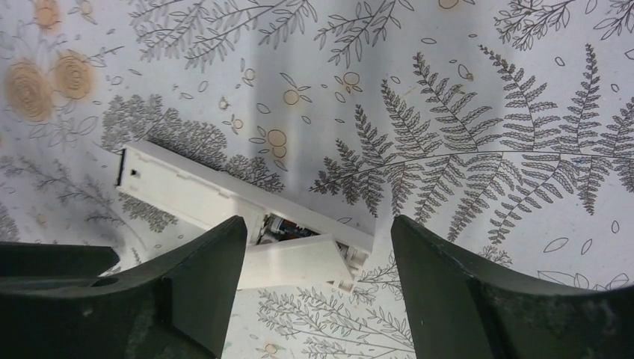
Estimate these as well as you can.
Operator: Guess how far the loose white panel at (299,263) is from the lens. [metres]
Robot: About 0.168 metres.
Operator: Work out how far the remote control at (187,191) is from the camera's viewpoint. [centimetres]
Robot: About 17.7 centimetres.
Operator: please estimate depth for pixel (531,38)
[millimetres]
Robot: About 144 millimetres.
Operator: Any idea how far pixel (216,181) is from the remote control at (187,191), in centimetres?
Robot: About 1.6 centimetres.
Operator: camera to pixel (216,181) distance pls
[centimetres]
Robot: About 18.0 centimetres.
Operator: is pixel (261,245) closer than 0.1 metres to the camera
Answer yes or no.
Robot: No.
